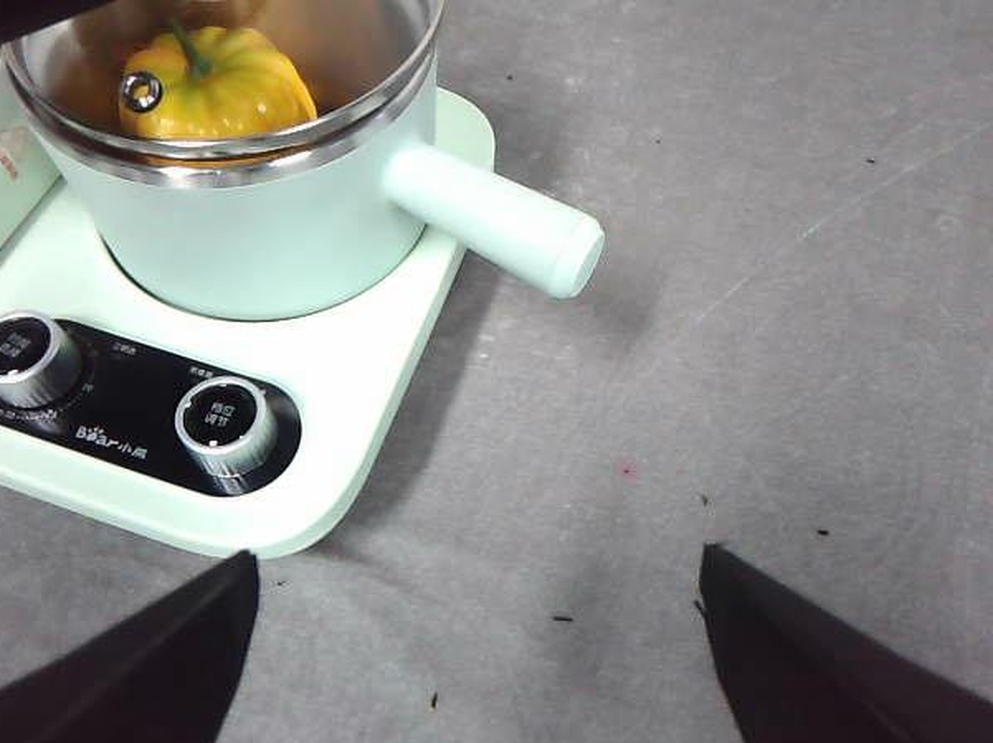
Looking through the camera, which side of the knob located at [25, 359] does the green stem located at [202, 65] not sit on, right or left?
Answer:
left
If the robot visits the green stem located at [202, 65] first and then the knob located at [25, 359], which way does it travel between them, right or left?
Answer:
left
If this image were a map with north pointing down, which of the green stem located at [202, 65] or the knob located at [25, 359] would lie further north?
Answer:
the knob
